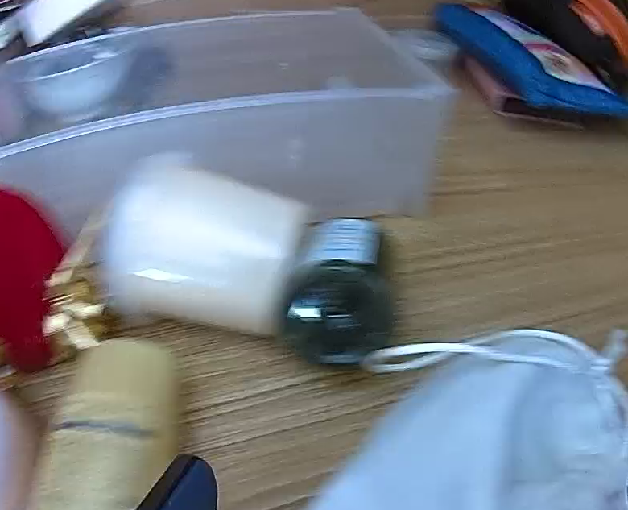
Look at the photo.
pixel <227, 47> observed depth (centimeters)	32
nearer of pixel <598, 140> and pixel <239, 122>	pixel <239, 122>
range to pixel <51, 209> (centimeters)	21
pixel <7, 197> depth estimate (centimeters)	18
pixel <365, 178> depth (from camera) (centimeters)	24
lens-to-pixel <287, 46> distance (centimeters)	33
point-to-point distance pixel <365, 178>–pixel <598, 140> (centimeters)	25
